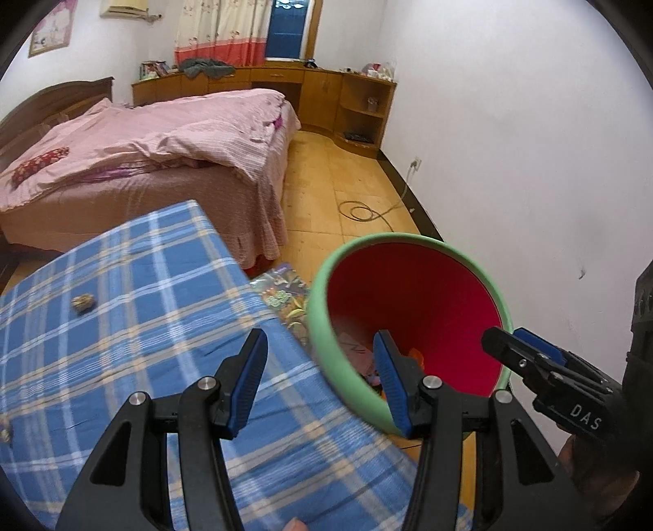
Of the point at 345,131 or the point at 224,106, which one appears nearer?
the point at 224,106

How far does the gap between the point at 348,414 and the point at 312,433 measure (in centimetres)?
3.1

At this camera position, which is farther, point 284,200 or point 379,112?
point 379,112

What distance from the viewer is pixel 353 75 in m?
1.837

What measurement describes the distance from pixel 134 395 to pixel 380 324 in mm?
396

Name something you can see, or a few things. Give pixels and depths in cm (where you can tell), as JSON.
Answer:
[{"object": "desk", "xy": [123, 327], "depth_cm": 18.7}, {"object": "small crumpled brownish scrap", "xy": [83, 303]}]

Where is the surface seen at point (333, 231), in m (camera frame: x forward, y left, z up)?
(1.291, -0.052, 0.200)

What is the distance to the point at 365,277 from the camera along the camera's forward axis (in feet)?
1.076

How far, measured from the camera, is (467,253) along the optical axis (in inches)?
39.00

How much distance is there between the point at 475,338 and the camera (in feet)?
0.939

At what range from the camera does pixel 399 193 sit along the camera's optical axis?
172.5 centimetres

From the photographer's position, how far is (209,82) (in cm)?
208.4

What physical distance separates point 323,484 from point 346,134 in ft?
8.952

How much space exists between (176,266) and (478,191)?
1.120 metres

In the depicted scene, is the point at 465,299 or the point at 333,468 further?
the point at 465,299

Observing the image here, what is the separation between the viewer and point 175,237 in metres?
0.289

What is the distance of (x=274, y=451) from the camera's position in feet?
0.472

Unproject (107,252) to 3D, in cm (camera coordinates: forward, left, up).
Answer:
(25.0, 29.8, 2.5)
